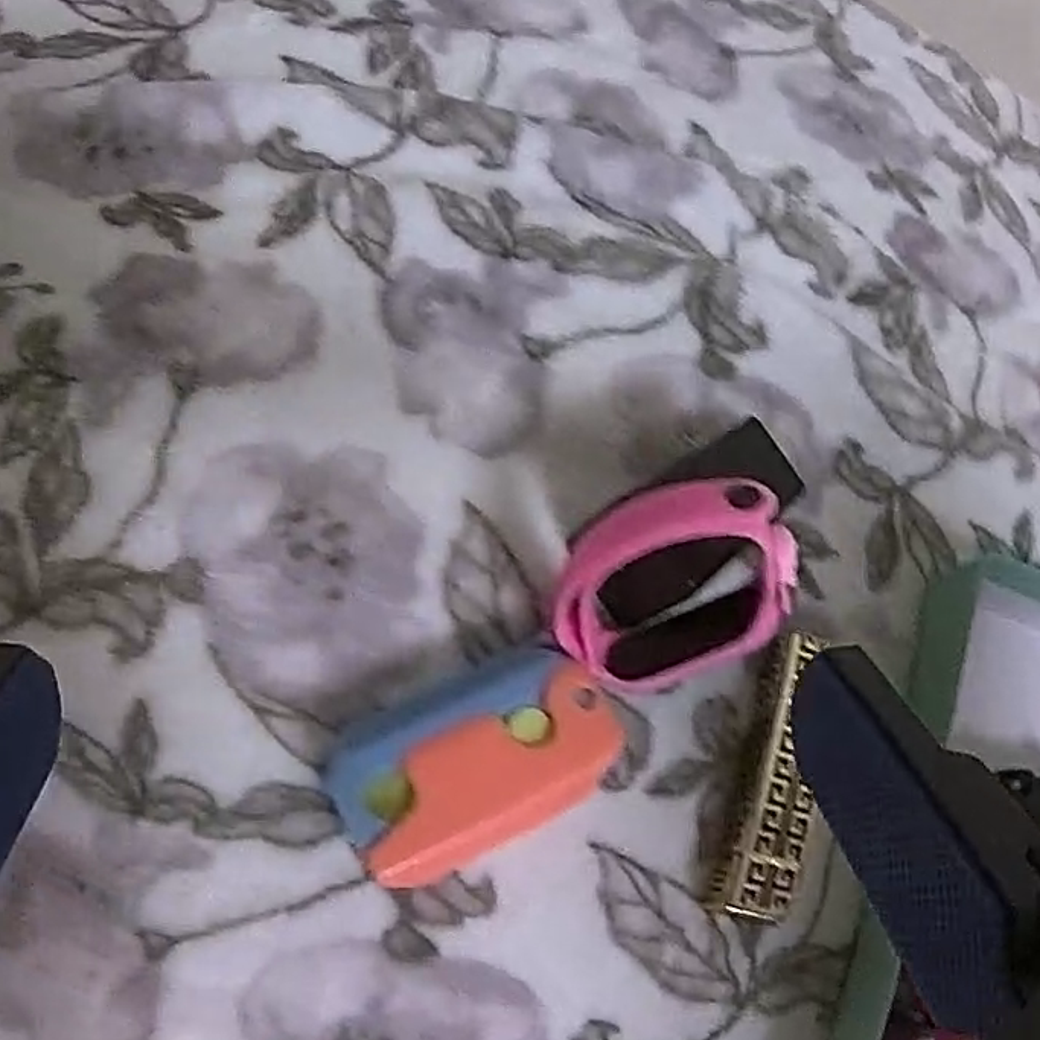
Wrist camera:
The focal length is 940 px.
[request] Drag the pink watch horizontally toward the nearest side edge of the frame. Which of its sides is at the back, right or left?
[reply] left
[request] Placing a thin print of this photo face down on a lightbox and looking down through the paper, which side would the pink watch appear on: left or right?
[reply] left
